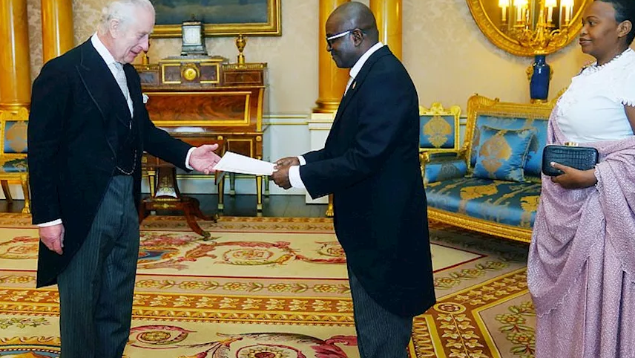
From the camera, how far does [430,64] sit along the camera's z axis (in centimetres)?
737

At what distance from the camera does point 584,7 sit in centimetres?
702

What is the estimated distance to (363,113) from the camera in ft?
7.89

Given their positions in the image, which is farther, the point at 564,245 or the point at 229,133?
the point at 229,133

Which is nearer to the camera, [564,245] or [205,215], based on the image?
[564,245]

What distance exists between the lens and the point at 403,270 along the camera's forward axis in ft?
8.18

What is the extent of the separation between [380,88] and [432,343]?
5.15 ft

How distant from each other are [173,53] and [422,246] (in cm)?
551

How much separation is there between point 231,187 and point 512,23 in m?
3.26

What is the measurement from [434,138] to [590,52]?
375cm

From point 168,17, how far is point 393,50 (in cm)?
236

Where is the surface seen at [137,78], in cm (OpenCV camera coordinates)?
(-74, -41, 288)

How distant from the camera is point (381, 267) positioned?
248 centimetres

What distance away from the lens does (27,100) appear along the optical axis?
7.31 m

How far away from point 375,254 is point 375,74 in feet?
2.01

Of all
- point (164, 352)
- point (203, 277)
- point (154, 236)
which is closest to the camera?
point (164, 352)

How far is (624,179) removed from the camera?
243cm

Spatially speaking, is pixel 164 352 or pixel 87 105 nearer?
pixel 87 105

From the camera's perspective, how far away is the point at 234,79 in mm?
6928

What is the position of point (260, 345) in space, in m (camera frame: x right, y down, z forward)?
(-0.28, 0.80, 3.43)

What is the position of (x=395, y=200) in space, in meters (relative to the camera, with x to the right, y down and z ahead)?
(0.26, 0.07, 2.45)

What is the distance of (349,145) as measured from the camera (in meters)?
2.53

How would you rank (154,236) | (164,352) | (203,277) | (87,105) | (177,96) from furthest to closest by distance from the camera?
(177,96) > (154,236) > (203,277) > (164,352) > (87,105)
